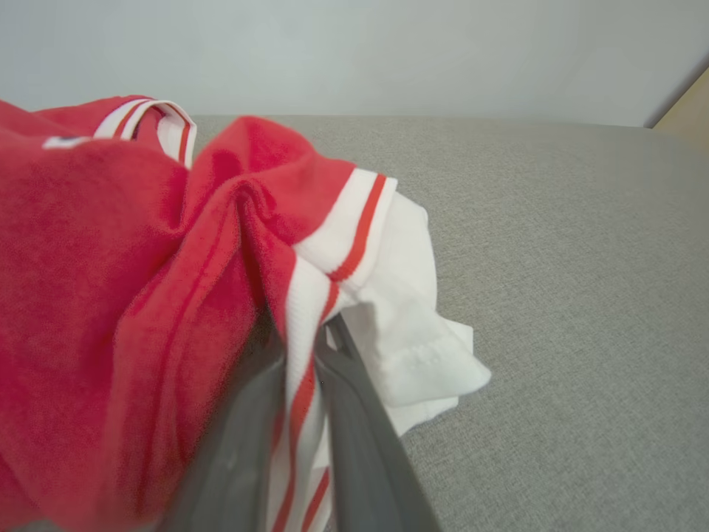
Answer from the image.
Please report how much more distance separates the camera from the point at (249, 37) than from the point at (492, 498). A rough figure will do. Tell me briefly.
About 9 in.
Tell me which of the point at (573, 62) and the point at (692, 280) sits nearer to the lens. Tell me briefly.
Looks like the point at (692, 280).
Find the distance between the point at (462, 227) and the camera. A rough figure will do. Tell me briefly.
Around 8 in.
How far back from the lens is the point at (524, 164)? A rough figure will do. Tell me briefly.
Roughly 11 in.
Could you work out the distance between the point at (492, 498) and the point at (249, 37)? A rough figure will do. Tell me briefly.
Somewhere around 16 in.
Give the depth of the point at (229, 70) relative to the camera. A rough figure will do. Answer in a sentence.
I'd estimate 15 in.
